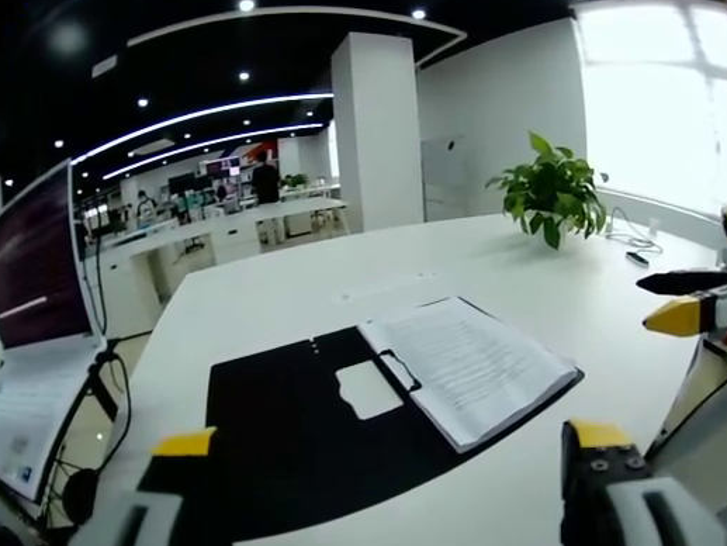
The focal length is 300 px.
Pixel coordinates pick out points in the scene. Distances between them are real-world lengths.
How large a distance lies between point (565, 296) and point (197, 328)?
31.97 inches

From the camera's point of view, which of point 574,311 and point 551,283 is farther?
point 551,283

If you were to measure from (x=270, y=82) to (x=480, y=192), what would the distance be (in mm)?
3822

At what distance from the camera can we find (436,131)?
3.553 meters

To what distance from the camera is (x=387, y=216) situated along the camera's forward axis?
3.044 m

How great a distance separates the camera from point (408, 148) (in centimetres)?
291.9

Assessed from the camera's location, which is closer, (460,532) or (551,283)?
(460,532)

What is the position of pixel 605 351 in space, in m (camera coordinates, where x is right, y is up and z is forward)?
(0.379, -0.117, 0.339)

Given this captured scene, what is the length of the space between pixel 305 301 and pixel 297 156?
676.2 cm

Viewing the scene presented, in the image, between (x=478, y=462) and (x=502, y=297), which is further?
(x=502, y=297)

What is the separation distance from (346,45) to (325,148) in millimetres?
4113

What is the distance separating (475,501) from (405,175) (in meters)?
3.087

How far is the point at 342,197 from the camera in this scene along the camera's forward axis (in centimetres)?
329.8

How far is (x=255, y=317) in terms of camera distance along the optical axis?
0.604 m

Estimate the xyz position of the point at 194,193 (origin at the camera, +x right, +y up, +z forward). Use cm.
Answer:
(-317.4, 152.3, 476.9)

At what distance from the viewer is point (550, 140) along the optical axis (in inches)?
82.29

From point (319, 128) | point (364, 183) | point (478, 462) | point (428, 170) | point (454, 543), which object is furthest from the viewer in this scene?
point (319, 128)

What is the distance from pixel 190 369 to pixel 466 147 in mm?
3470

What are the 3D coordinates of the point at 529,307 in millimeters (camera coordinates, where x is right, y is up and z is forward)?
(320, -63, 506)

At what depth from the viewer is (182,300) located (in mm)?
763

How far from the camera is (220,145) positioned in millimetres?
5985

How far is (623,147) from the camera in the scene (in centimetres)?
146.2

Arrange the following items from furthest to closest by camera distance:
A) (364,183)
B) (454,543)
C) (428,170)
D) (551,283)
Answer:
(428,170) → (364,183) → (551,283) → (454,543)
